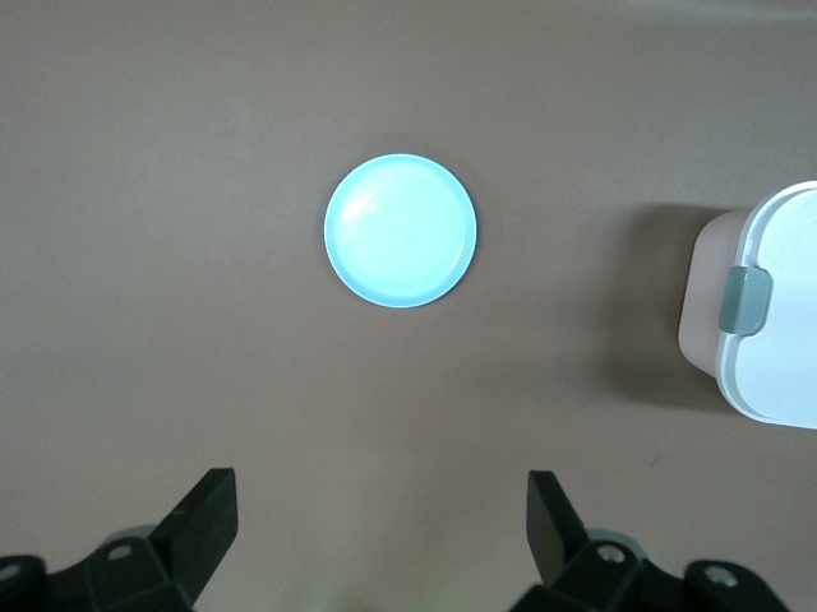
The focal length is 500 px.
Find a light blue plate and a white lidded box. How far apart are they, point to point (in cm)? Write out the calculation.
Light blue plate: at (401, 230), depth ≈ 61.5 cm
White lidded box: at (779, 320), depth ≈ 47.1 cm
Difference across the image ≈ 38.2 cm
Depth difference = 61.5 − 47.1 = 14.4 cm
Total distance = √(difference across the image² + depth difference²) = √(38.2² + 14.4²) = 40.8 cm
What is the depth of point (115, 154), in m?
0.62
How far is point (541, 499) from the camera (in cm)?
13.1
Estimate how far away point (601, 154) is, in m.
0.60
